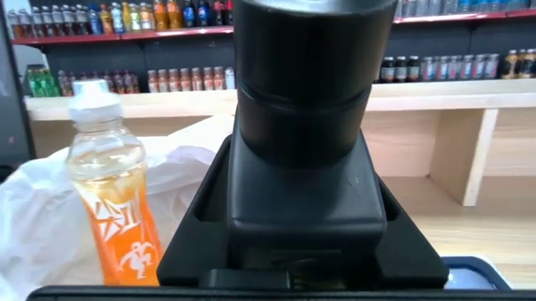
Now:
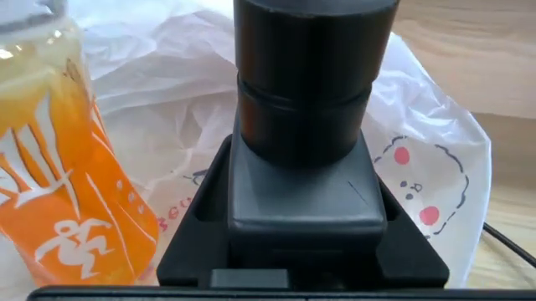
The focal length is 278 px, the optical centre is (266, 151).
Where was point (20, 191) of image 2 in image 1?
[125, 225]
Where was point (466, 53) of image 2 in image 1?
hidden
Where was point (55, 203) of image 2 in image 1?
[135, 232]
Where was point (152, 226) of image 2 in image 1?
hidden
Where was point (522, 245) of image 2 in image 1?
hidden
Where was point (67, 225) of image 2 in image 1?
[137, 245]
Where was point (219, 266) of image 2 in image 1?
on the gripper
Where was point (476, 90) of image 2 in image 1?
hidden
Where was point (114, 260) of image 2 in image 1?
[152, 270]
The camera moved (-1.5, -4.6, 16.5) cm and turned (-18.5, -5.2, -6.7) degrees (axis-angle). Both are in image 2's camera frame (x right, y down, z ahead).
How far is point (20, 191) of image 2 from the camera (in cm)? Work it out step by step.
In image 1: (125, 225)
Lens distortion: small
Without the rotation = (125, 225) rotated by (18.5, 5.2, 6.7) degrees = (156, 118)
Disparity in x = 156 − 20 = 136 px
Pixels from centre = 156 − 266 = -110 px
Depth = (focal length × move right − pixels from centre × move ahead) ÷ disparity = (278 × (-1.5) − (-110) × 16.5) ÷ 136 = (-417 − (-1815)) ÷ 136 = 1398 ÷ 136 = 10.3 cm
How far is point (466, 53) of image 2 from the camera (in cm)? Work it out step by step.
In image 1: hidden, so can't triangulate
Estimated depth ≈ 30.6 cm
